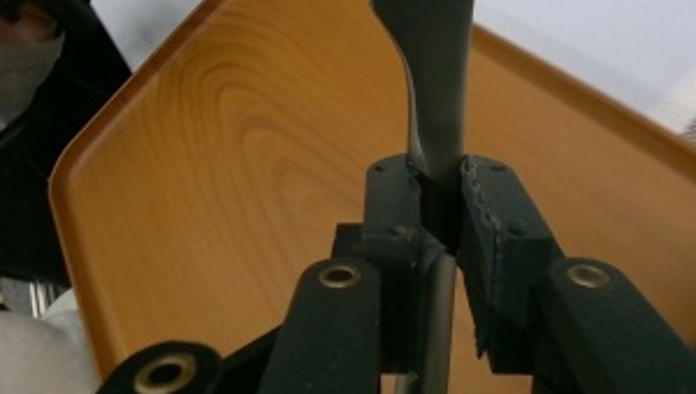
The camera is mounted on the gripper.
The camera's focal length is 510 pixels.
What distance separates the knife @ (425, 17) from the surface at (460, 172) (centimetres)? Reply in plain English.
The surface at (460, 172) lies at a distance from the knife @ (425, 17) of about 2.9 cm.

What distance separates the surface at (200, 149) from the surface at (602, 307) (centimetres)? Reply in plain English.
The surface at (602, 307) lies at a distance from the surface at (200, 149) of about 30.0 cm.

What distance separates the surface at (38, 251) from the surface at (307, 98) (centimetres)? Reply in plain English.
The surface at (307, 98) lies at a distance from the surface at (38, 251) of about 35.0 cm.

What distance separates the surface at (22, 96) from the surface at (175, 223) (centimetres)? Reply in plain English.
The surface at (175, 223) lies at a distance from the surface at (22, 96) of about 19.2 cm.

